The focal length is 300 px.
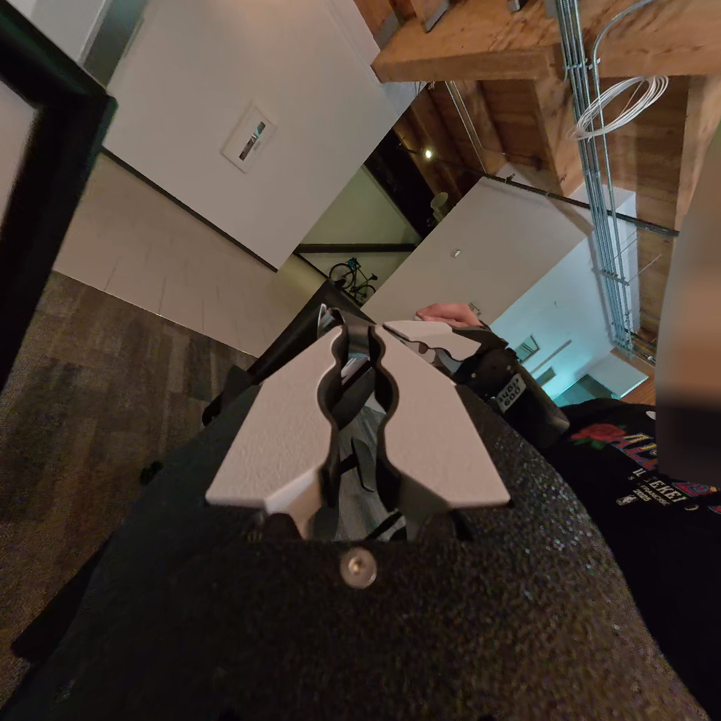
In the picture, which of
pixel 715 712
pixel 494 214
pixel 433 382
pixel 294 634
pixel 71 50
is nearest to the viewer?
pixel 294 634

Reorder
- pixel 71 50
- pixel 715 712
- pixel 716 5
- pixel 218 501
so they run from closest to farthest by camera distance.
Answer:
pixel 218 501 → pixel 715 712 → pixel 716 5 → pixel 71 50

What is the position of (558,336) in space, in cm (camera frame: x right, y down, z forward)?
(281.9, -34.4, 429.7)

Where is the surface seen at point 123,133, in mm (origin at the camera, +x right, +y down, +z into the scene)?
(-2685, -2566, 3425)

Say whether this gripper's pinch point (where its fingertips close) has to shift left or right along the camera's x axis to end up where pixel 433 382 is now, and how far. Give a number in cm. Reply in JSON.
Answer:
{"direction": "right", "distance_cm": 2.3}

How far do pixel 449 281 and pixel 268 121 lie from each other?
10.151 feet

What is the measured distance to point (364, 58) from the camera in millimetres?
3795

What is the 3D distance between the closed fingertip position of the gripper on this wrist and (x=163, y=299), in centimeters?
258.2

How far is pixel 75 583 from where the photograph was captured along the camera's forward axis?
38.7 cm

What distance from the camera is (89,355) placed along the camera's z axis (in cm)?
147.0

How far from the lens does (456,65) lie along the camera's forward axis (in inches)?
105.66

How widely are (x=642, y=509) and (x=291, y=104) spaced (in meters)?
4.990

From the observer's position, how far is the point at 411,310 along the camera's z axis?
14.592 feet

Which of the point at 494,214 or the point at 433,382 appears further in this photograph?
the point at 494,214

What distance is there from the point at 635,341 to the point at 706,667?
5.783 m

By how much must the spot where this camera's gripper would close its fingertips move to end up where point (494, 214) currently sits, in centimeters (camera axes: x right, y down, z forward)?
(182.9, -197.8, 396.9)

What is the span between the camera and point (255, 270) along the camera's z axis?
4.414 meters

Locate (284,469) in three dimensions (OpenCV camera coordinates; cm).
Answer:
(-1.8, 2.5, 7.0)

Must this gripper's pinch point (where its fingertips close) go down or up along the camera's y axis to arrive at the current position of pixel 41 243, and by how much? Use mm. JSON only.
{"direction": "up", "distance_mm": 38}

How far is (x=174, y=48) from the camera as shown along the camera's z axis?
10.418 ft

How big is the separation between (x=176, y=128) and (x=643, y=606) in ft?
16.492

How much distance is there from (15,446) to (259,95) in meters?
4.350

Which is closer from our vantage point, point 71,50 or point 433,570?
point 433,570

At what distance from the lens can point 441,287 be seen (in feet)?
13.931

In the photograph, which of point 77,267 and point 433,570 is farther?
point 77,267

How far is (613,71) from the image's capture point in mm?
1757

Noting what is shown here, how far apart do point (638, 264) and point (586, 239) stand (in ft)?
4.366
